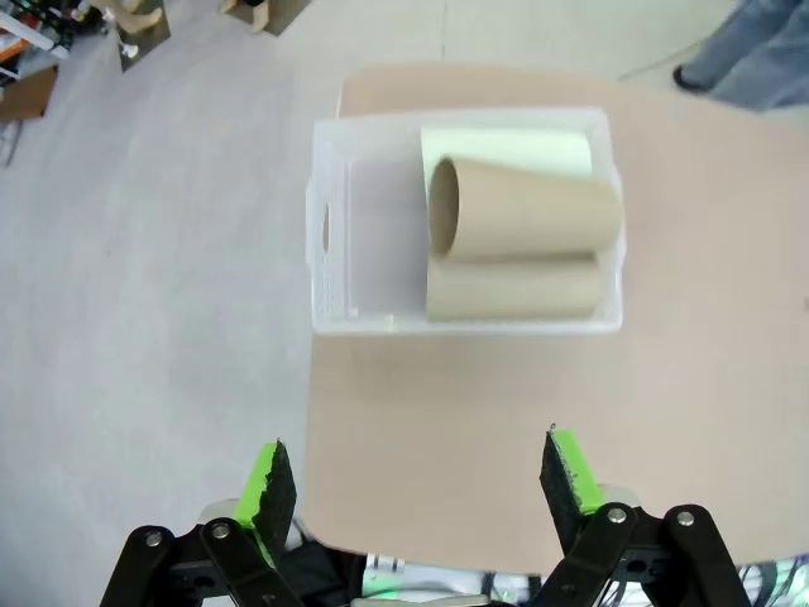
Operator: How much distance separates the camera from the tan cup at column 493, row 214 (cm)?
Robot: Approximately 32.8 cm
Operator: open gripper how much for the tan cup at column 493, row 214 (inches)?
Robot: Approximately 2.8 in
